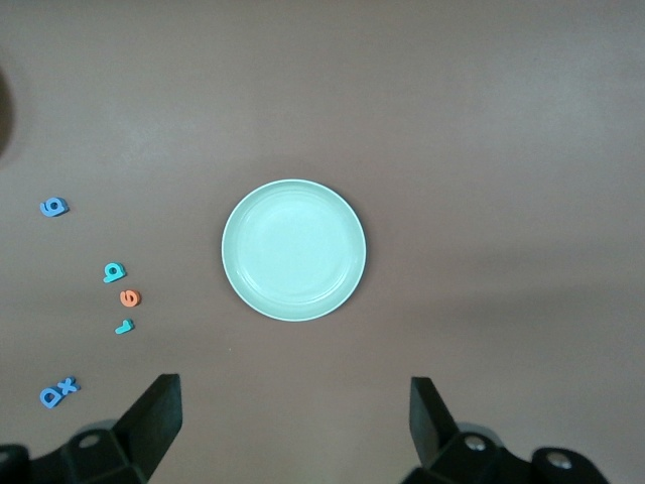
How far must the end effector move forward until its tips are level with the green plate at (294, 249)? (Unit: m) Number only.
0.395
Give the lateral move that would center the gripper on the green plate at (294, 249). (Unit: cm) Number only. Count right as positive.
-2.8
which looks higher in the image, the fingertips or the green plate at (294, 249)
the green plate at (294, 249)
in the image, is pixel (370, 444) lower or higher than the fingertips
lower
